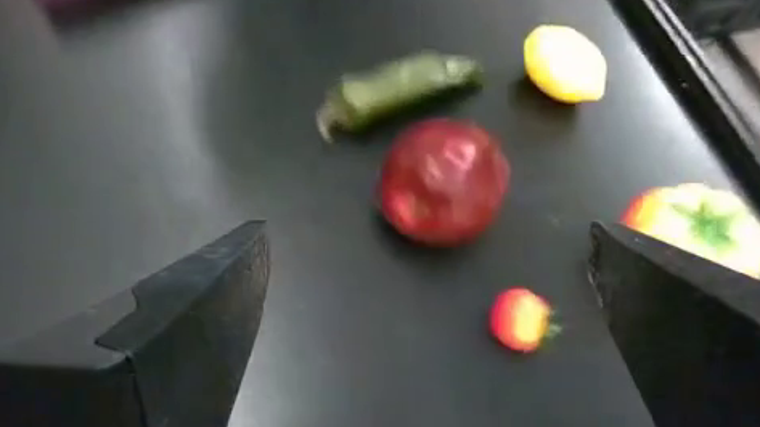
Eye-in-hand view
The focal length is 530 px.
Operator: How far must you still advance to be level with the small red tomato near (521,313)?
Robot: 158 mm.
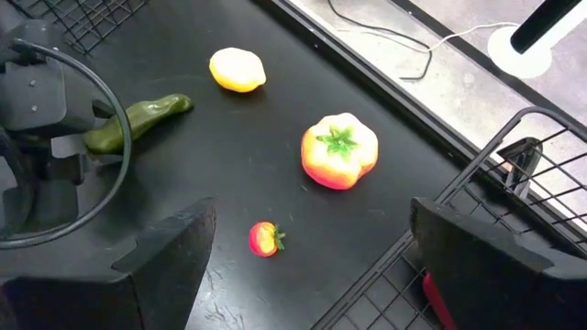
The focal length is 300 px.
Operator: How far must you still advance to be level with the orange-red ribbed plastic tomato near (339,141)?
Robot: 193 mm.
